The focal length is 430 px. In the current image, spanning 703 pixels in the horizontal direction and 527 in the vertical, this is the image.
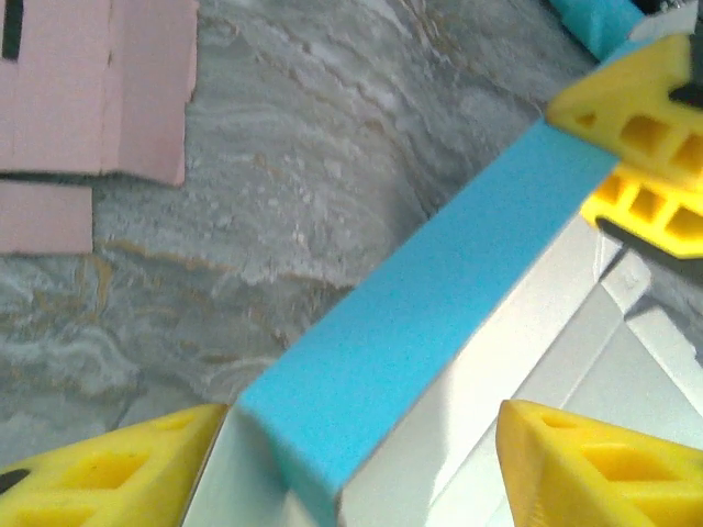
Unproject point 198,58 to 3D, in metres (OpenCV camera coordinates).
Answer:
(-0.071, -0.092, 0.192)

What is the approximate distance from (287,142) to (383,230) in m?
0.060

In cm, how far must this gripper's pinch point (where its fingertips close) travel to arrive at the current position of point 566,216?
6.7

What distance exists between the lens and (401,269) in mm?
91

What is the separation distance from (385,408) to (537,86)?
0.262 metres

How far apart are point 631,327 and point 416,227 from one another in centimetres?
14.4

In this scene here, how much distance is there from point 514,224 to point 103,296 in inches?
5.64

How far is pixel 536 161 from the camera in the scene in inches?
4.65

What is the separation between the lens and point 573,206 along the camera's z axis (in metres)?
0.104

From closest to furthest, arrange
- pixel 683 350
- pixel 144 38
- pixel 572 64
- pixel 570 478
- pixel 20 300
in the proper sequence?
pixel 570 478, pixel 20 300, pixel 144 38, pixel 683 350, pixel 572 64

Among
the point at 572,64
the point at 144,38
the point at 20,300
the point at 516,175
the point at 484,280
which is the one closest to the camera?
the point at 484,280

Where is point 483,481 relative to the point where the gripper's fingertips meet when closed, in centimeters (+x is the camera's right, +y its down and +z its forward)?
(5.6, 6.2, 9.9)

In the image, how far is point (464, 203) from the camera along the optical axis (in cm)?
10.5

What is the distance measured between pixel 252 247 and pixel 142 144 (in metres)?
0.057

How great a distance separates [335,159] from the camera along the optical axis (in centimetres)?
20.4

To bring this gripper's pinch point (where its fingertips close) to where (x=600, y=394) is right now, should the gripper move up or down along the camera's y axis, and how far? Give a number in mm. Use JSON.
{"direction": "down", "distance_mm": 34}

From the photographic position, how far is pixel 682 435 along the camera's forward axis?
0.241m

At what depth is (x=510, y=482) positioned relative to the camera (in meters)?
0.086

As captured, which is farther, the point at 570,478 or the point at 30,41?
the point at 30,41

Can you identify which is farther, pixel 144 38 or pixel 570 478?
pixel 144 38

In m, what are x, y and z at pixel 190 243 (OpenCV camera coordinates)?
(-0.067, -0.008, 0.172)

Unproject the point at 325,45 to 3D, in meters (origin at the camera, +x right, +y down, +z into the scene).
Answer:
(-0.016, -0.111, 0.217)

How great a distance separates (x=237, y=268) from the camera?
17.7 centimetres

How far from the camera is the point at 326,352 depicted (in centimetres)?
7.8

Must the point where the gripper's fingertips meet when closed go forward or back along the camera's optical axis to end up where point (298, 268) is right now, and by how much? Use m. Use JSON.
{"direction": "forward", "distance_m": 0.093}

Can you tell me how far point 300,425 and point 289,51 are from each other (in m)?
0.193

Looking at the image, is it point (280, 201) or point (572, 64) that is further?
point (572, 64)
